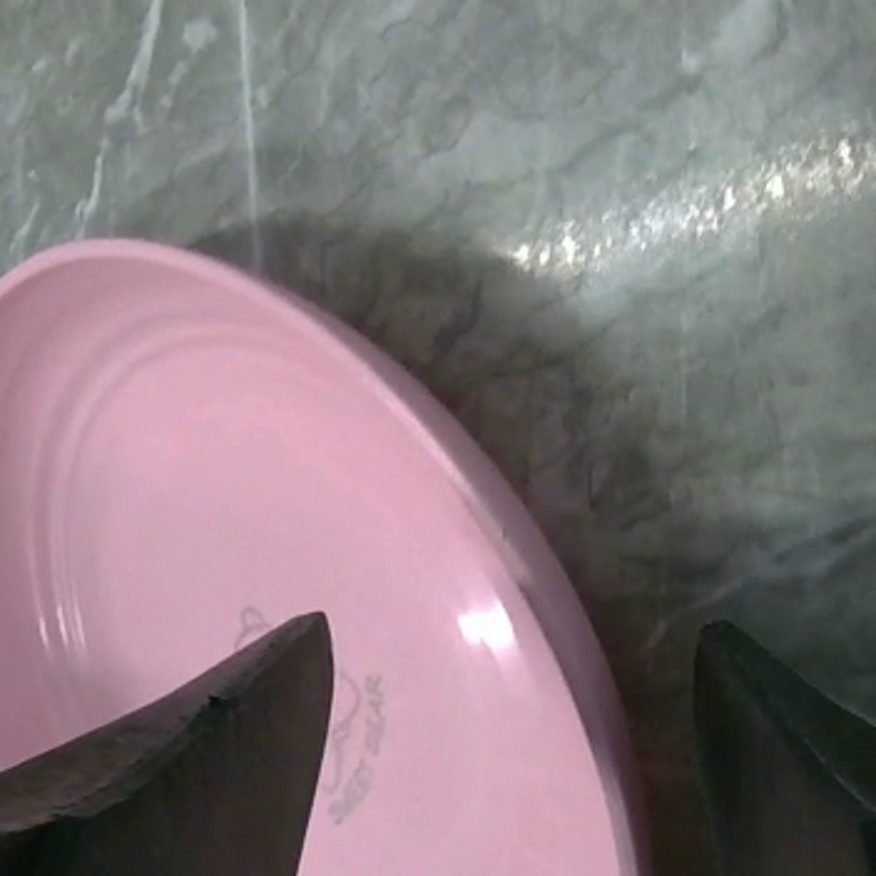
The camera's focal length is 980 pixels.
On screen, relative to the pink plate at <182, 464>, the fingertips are lower.
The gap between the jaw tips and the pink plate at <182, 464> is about 9.9 cm.
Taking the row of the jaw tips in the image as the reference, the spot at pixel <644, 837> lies below it.
